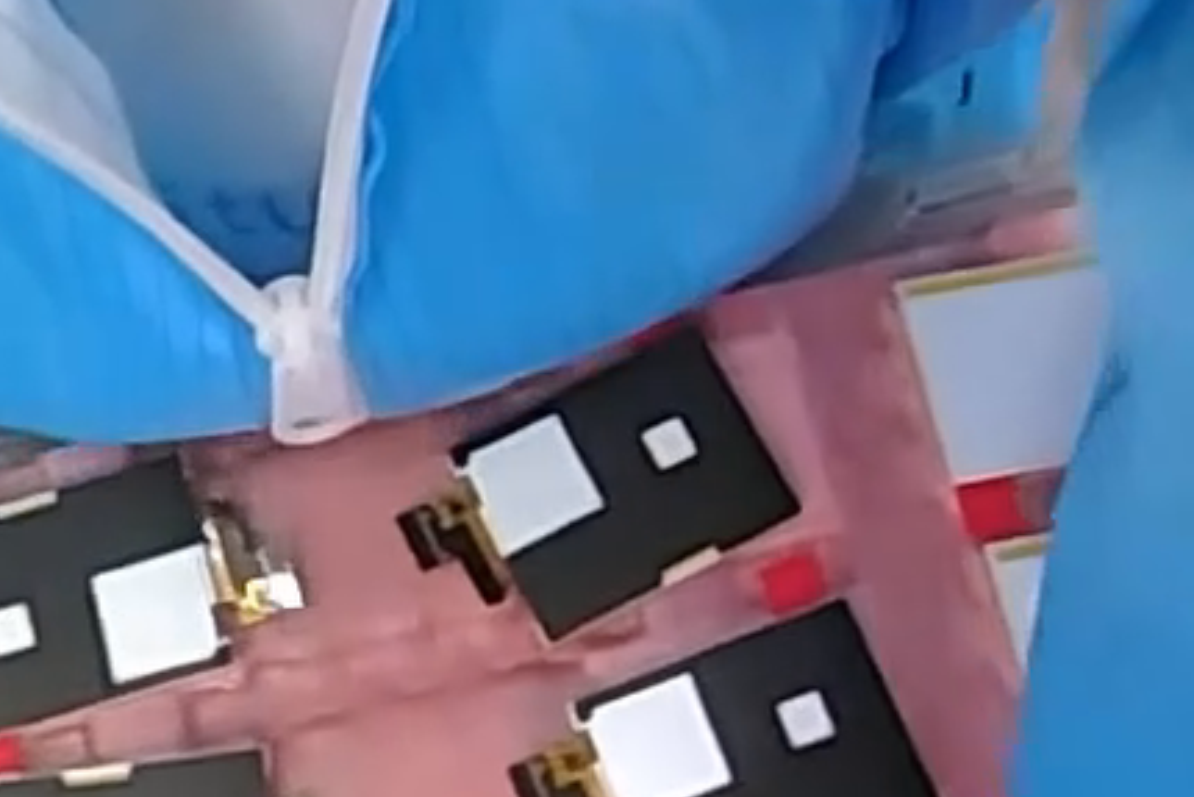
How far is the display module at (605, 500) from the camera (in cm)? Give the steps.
Endpoints: (492, 553), (748, 415)
Actual span: about 4.7 cm
Span in pixels = sqrt((748 - 492)^2 + (553 - 415)^2) = 291 px
Focal length: about 1820 px
Depth = focal length * actual span / span in pixels = 1820 * 4.7 / 291 = 29.4 cm
